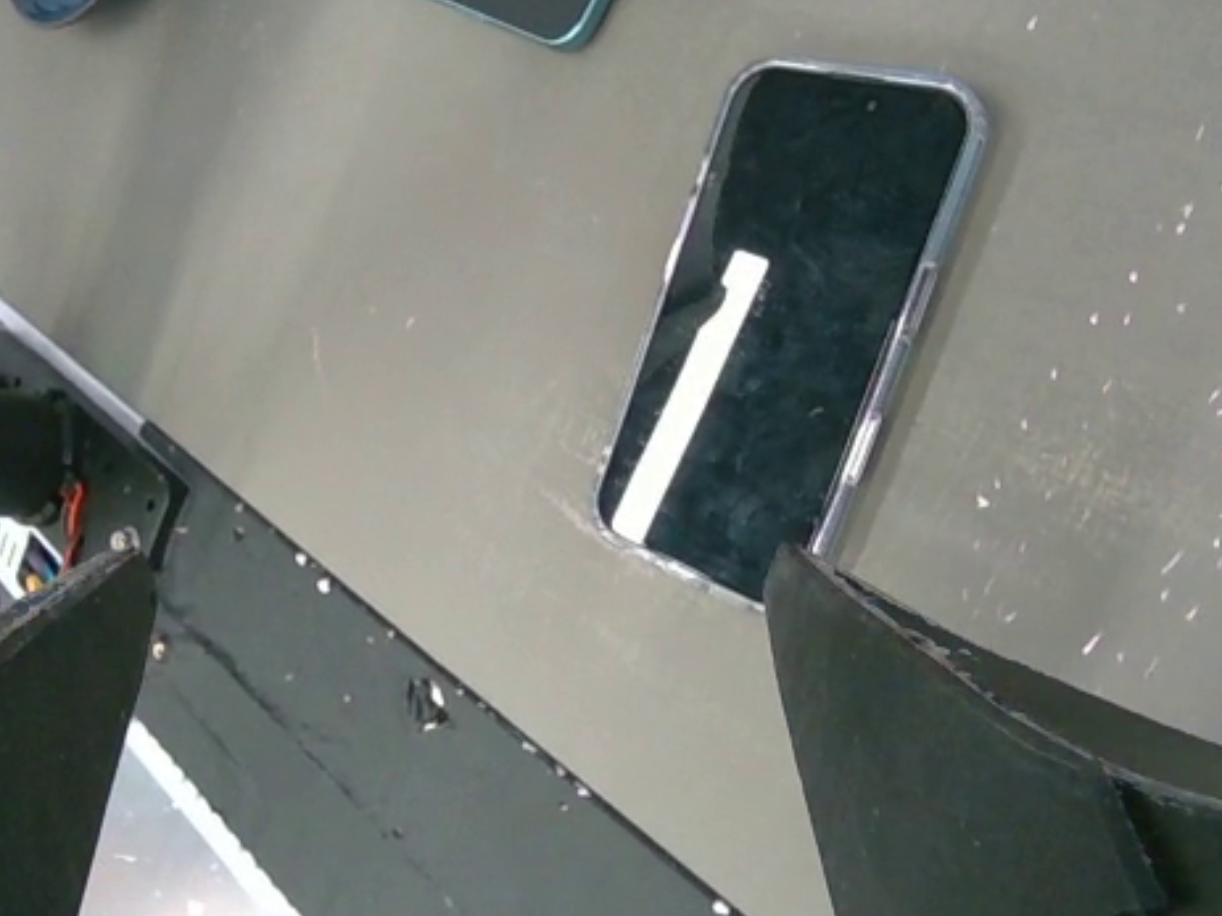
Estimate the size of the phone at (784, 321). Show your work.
Real size ~ 14.8 cm
Edges: (695, 571), (875, 69)
Size in pixels = sqrt((875 - 695)**2 + (571 - 69)**2) = 533 px
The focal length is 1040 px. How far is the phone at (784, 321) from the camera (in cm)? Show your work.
Distance = focal length * real size / size in pixels = 1040 * 14.8 / 533 = 28.9 cm
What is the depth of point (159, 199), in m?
0.499
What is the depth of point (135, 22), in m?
0.525
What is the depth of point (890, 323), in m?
0.272
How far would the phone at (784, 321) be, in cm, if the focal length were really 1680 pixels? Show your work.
Distance = focal length * real size / size in pixels = 1680 * 14.8 / 533 = 46.6 cm
